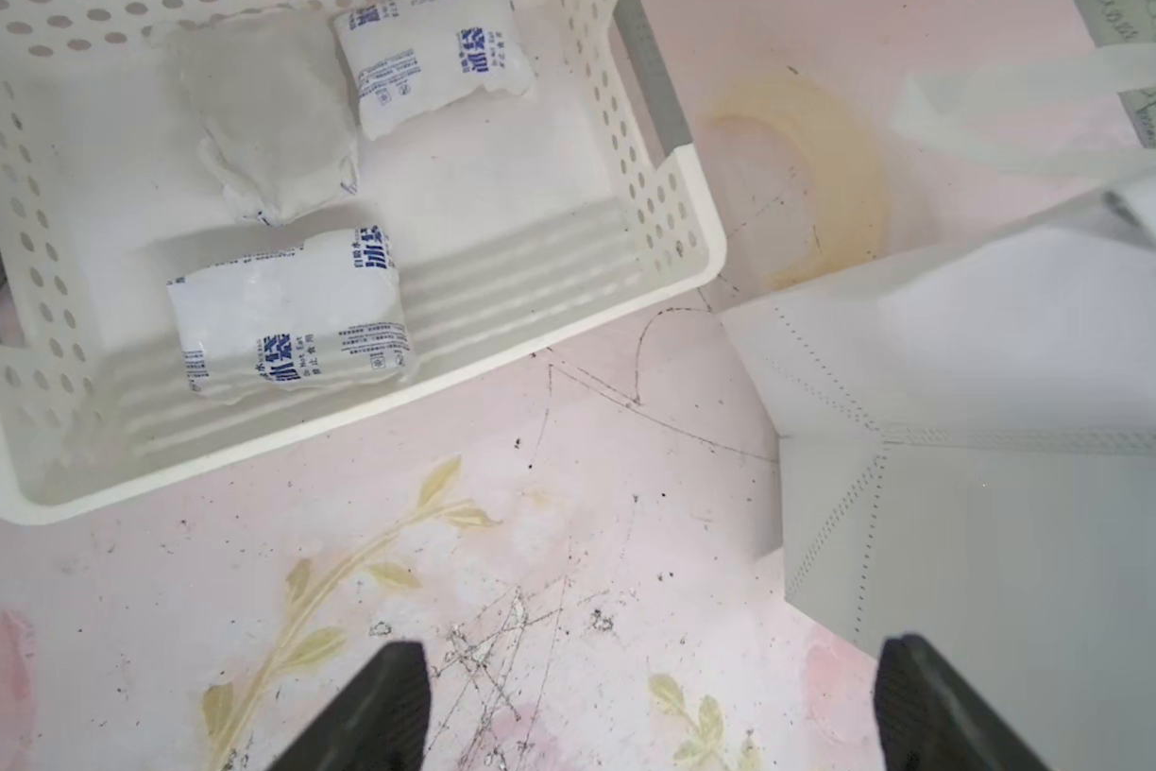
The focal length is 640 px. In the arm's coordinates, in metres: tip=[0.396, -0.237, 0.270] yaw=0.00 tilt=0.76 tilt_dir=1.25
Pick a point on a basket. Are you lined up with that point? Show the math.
Basket: at (542, 205)
Spot straight below the gripper: (510, 540)
Error right in the picture ≈ 0.009 m
Error up in the picture ≈ 0.177 m
Picture right, in the arm's axes = (cos(yaw), sin(yaw)) = (cos(0.00), sin(0.00)) = (1.000, 0.000)
Picture up, in the arm's axes = (-sin(yaw), cos(yaw)) = (0.000, 1.000)
Move = error right · picture right + error up · picture up = 0.009 · (1.000, 0.000) + 0.177 · (0.000, 1.000) = (0.009, 0.177) m
Target = tip + move = (0.396, -0.237) + (0.009, 0.177) = (0.405, -0.060) m
Distance to move = √(0.009² + 0.177²) = 0.177 m
Lined up (within 0.02 m)? 0.177 ≥ 0.02, so no
